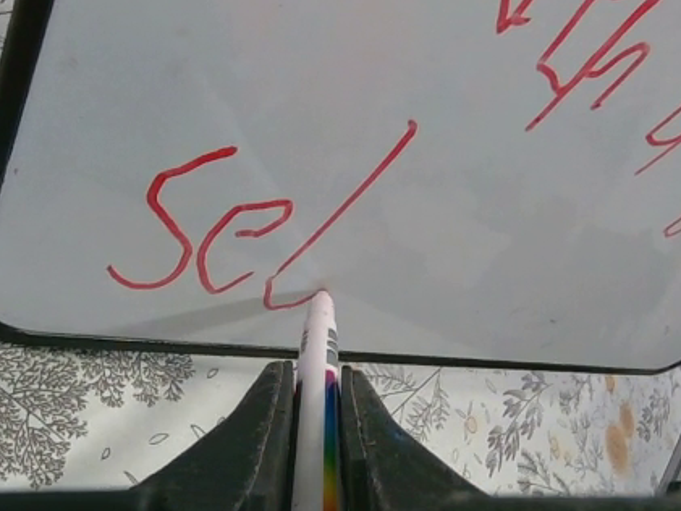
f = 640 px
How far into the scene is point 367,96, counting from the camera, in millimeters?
156

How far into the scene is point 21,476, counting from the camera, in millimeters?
172

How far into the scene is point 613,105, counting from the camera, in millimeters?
193

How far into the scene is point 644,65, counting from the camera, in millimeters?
185

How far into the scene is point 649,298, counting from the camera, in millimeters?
310

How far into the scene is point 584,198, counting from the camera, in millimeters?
224

